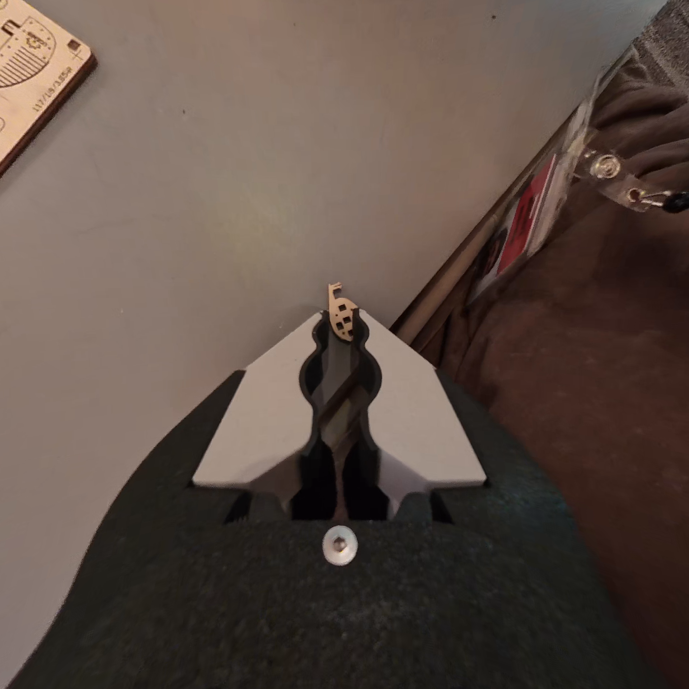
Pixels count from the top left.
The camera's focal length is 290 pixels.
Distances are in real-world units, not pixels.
The direct distance between the point at (66,265) and the point at (401,14) works out to 23 centimetres.
In this image, the depth of the point at (565,490) is roughly 12 centimetres.
The real-world distance between the point at (18,521) and the point at (386,11) is approximately 32 centimetres.
Seen from the camera, the point at (18,521) lies at a depth of 13 centimetres.
The distance between the lens and the point at (637,61) is 21 centimetres.
Between the point at (66,265) and the point at (280,385), the one closer to the camera is the point at (280,385).
Measured in 3D, the distance from the point at (565,490) to the point at (637,61) is 31 centimetres.
The camera's distance to the point at (401,14) comes out to 17 centimetres.
